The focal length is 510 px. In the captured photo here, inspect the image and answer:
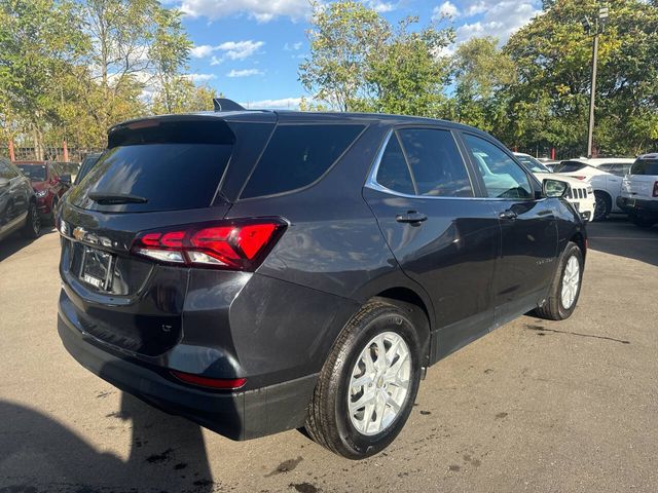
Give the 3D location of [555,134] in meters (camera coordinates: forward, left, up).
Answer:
(25.23, -11.21, 5.57)

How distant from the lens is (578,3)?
85.3 ft

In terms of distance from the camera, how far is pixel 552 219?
433 centimetres

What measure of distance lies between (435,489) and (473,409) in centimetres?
88

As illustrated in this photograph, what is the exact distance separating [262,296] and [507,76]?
1924 inches

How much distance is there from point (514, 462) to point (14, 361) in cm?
371

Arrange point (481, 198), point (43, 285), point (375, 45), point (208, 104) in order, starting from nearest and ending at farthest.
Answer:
point (481, 198) → point (43, 285) → point (375, 45) → point (208, 104)

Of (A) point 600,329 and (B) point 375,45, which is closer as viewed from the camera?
(A) point 600,329

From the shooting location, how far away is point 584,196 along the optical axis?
36.0 feet

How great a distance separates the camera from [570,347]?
4.26 meters

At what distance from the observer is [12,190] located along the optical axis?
868 centimetres

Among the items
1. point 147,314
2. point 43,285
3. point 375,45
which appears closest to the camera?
point 147,314

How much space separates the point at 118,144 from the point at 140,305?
1.19m

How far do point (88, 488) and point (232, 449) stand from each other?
0.73 metres

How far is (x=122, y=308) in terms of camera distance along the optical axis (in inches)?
94.3

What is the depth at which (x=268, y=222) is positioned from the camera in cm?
220

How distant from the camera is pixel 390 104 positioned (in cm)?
1944

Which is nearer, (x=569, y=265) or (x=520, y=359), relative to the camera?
(x=520, y=359)

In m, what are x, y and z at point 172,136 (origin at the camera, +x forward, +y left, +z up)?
(2.60, 0.80, 0.56)

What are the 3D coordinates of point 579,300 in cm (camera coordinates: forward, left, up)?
(565, -277, -60)

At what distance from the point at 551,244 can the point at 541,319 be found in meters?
1.01

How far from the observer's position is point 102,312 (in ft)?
8.35

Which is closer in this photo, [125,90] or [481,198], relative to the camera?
[481,198]
